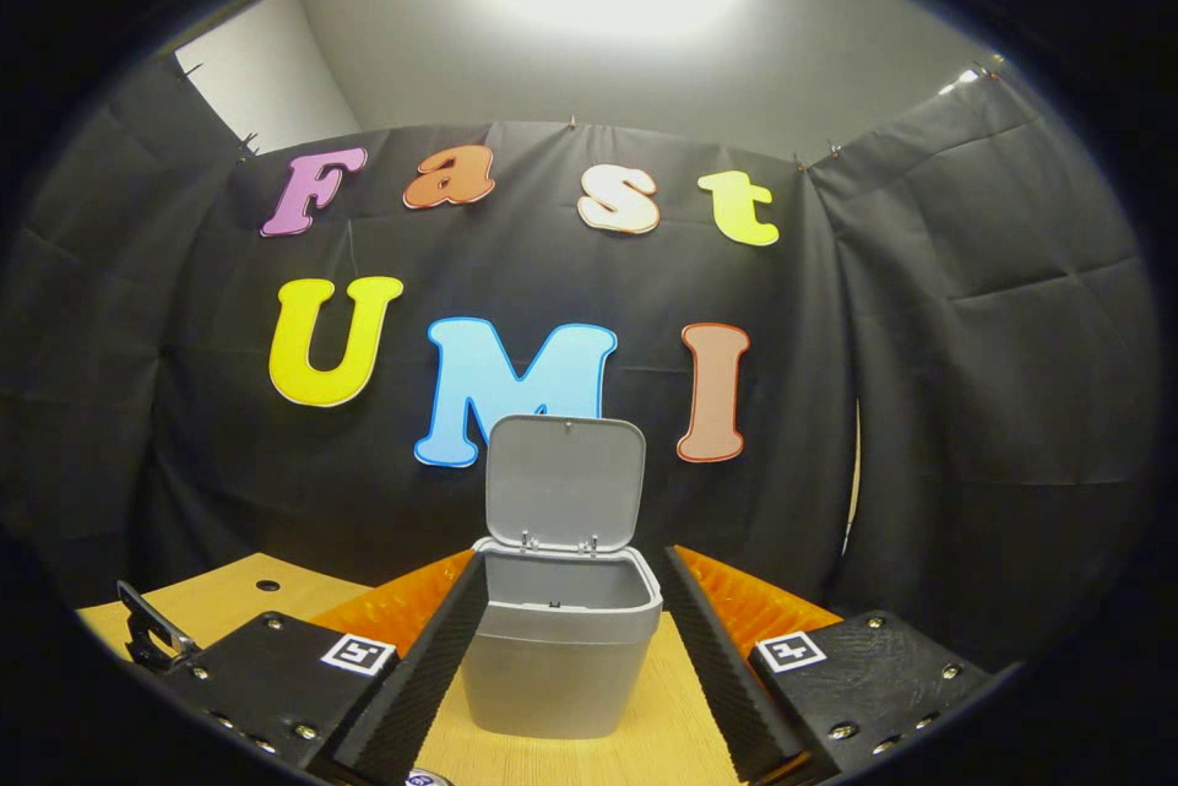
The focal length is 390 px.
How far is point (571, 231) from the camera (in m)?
0.73
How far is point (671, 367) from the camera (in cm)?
69.3
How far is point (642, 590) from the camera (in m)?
0.35
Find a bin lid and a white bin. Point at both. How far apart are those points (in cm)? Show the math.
Bin lid: at (566, 462), depth ≈ 45.0 cm
White bin: at (551, 667), depth ≈ 25.2 cm
Difference in the image plane ≈ 17.3 cm
Depth difference = 45.0 − 25.2 = 19.8 cm
Straight-line distance = √(difference in the image plane² + depth difference²) = √(17.3² + 19.8²) = 26.3 cm
